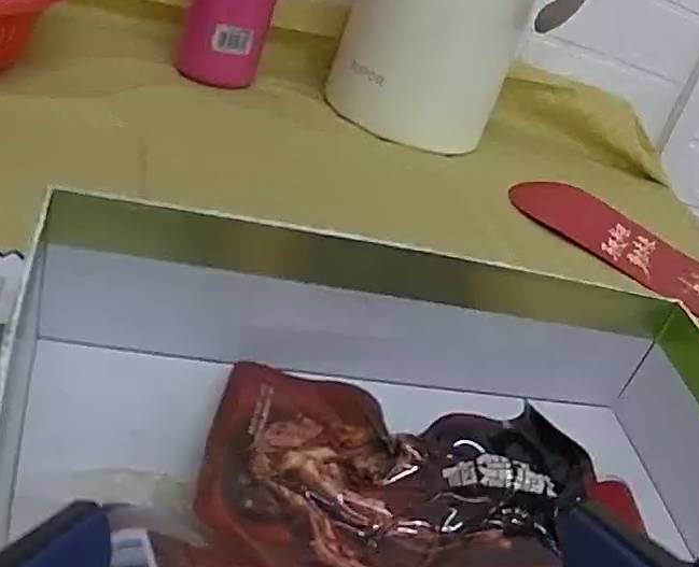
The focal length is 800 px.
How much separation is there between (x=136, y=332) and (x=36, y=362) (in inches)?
1.63

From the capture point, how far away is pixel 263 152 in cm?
51.7

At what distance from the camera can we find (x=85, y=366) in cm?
29.7

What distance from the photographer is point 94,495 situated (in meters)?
0.209

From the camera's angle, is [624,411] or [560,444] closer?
[560,444]

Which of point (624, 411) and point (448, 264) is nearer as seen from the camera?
point (448, 264)

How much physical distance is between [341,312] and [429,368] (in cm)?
5.2

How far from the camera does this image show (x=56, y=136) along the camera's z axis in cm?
44.4

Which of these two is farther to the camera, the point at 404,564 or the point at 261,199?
the point at 261,199

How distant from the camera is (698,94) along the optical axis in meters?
0.768

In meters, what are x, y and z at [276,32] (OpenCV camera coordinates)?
(-0.061, -0.209, 0.645)

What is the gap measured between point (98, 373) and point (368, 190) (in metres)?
0.264

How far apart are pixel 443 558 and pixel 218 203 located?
0.258 metres

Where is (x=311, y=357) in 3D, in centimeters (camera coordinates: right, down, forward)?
(-1.5, 3.0, 32.8)

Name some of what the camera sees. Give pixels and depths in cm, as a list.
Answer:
- dark meat packets (381, 476): 27.7 cm

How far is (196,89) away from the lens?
0.570m

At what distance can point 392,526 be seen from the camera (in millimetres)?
253

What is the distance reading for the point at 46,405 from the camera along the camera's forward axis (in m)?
0.275
